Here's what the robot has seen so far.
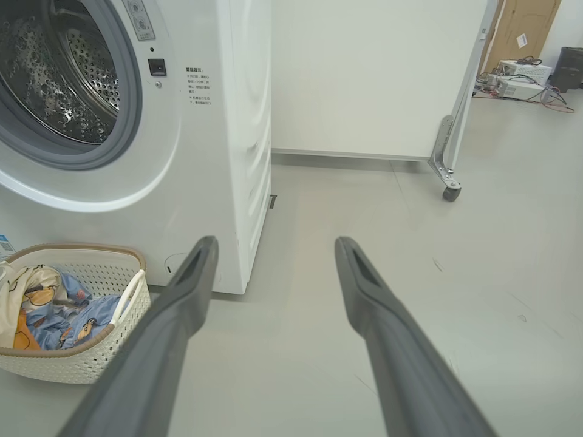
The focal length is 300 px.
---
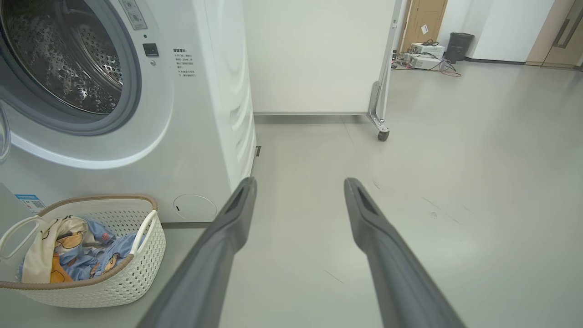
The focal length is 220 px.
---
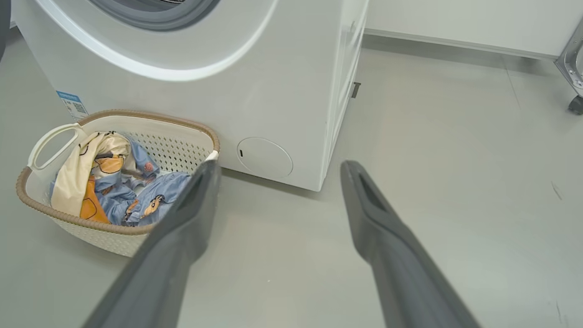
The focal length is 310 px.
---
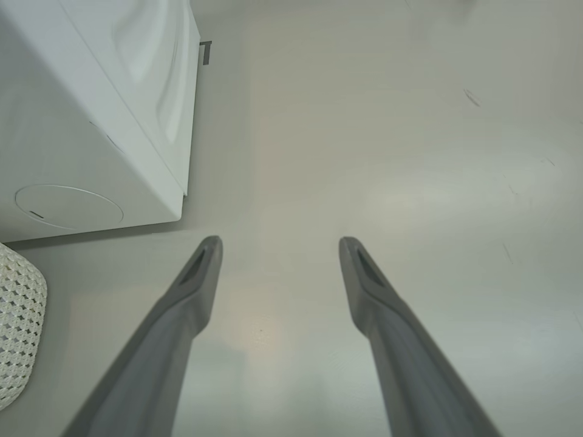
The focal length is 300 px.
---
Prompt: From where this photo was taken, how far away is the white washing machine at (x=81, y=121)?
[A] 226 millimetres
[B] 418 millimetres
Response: A

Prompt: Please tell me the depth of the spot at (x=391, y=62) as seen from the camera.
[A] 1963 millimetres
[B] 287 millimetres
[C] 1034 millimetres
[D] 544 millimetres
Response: D

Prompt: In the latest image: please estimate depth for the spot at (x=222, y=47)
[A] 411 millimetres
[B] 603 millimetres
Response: B

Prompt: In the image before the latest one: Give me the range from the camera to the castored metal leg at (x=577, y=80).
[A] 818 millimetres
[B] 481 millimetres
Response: A

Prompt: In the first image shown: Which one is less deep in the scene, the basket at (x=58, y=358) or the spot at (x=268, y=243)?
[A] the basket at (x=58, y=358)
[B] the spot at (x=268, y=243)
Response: A

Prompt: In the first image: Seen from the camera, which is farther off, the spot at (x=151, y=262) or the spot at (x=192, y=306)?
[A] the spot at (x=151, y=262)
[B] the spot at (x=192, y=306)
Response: A

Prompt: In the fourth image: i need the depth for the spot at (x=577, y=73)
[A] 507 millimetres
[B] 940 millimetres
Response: A

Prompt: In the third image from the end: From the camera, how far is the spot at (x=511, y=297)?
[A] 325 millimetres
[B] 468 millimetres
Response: B

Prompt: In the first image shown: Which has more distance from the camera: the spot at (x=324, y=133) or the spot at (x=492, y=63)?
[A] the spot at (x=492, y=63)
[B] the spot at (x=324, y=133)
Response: A

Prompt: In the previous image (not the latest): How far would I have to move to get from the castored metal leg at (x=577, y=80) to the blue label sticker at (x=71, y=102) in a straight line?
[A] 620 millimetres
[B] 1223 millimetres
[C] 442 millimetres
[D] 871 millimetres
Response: B

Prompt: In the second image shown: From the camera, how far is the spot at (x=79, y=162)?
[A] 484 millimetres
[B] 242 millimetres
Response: A

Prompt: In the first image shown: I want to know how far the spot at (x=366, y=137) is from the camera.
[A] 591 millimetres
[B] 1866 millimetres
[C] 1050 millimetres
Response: C

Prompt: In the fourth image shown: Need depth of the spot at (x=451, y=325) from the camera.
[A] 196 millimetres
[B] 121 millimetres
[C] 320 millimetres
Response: C

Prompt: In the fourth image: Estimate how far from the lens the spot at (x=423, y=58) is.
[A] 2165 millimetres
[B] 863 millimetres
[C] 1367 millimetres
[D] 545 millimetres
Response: D

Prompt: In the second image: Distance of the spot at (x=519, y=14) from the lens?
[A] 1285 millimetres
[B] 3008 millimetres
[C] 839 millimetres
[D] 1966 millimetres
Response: D

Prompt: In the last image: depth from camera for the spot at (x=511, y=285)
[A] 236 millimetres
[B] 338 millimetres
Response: B

